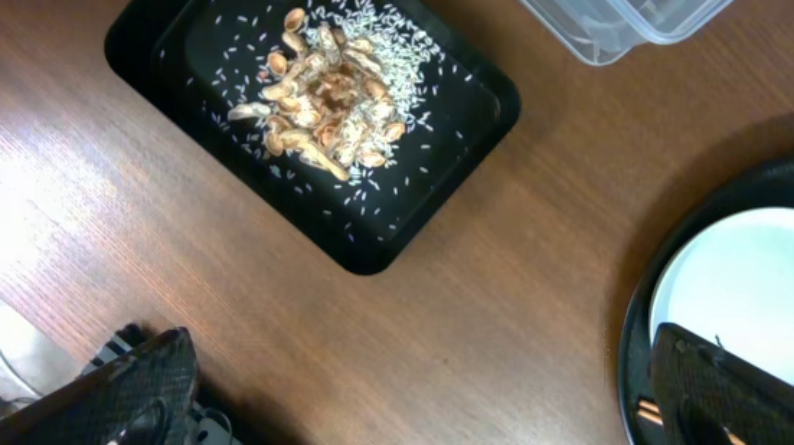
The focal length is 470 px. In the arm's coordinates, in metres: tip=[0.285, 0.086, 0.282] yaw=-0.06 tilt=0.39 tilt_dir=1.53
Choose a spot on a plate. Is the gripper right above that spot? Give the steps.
Plate: at (770, 285)
Spot straight below the gripper: (430, 204)
Gap right in the image ≈ 0.279 m
Gap up in the image ≈ -0.065 m
Image right, in the arm's axes = (cos(yaw), sin(yaw)) = (cos(-0.06), sin(-0.06)) = (0.998, -0.060)
Image up, in the arm's axes = (-sin(yaw), cos(yaw)) = (0.060, 0.998)
Move = gap right × image right + gap up × image up = 0.279 × (0.998, -0.060) + (-0.065) × (0.060, 0.998) = (0.275, -0.082) m
Target = tip + move = (0.285, 0.086) + (0.275, -0.082) = (0.560, 0.004) m
Distance to move = √(0.275² + (-0.082)²) = 0.287 m
Lined up (within 0.02 m)? 0.287 ≥ 0.02, so no
